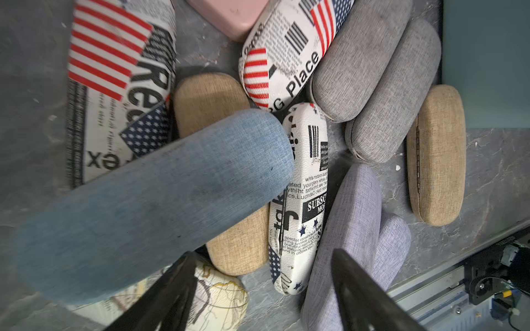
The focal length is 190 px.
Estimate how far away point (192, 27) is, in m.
0.162
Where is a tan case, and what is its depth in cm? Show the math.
Location: (437, 133)
Edges: (436, 85), (436, 226)
Span in pixels = 226 - 85 = 141 px
Actual span ≈ 15.5 cm
Distance = focal length · actual span / span in pixels = 190 · 15.5 / 141 = 20.9 cm
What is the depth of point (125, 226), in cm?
9.9
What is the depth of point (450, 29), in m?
0.230
